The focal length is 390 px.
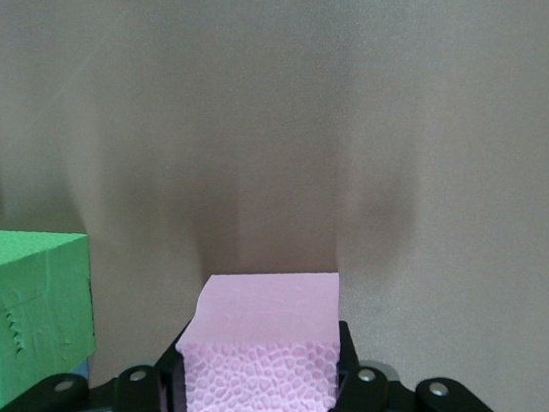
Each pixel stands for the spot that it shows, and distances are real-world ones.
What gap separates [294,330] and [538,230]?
119mm

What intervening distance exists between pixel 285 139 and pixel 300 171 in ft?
0.051

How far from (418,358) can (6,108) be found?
0.229 m

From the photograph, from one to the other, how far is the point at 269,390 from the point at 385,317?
0.243ft

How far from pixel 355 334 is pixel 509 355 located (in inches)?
2.81

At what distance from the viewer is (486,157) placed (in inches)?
6.53

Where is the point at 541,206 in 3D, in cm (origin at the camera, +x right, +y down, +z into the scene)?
(11.7, 0.0, 16.5)

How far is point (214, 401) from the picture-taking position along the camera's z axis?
133 mm

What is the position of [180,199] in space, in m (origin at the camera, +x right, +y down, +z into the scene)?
(-0.044, -0.003, 0.186)

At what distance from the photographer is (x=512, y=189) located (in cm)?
16.6

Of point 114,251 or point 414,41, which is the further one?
point 114,251

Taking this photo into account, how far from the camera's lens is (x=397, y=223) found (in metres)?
0.174

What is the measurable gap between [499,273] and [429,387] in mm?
89

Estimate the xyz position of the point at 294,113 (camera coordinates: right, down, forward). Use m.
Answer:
(0.009, -0.041, 0.174)

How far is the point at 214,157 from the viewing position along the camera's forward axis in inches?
7.12

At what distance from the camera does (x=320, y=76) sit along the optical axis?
6.70 inches

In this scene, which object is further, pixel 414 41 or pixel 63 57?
pixel 63 57

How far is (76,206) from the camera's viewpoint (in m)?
0.193

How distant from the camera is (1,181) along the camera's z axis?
0.196 meters

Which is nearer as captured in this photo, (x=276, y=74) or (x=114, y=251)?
(x=276, y=74)

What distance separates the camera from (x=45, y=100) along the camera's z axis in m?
0.188
